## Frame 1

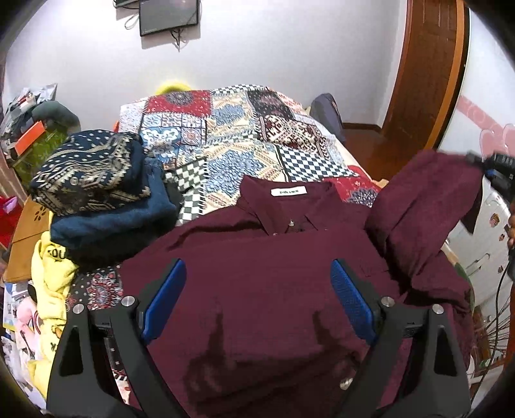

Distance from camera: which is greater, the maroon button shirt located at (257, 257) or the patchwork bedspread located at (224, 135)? The patchwork bedspread
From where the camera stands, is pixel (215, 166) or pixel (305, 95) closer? Pixel (215, 166)
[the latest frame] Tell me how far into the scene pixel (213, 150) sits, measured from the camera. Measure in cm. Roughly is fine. About 44 centimetres
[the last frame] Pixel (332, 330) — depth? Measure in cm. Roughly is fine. About 17 centimetres
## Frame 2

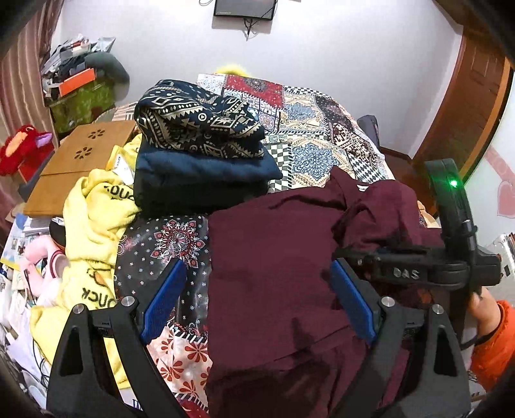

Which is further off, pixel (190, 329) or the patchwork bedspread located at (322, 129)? The patchwork bedspread located at (322, 129)
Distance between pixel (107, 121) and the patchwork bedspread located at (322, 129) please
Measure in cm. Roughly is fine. About 95 centimetres
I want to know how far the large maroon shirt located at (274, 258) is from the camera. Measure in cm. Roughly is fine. About 25 centimetres
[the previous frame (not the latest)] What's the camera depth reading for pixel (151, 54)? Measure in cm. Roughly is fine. About 88 centimetres
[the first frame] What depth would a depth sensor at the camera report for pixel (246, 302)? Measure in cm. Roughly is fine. About 20 centimetres
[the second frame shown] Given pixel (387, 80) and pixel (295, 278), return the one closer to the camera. Pixel (295, 278)
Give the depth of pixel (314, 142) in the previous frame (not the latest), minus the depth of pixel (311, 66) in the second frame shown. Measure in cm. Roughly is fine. -58 centimetres
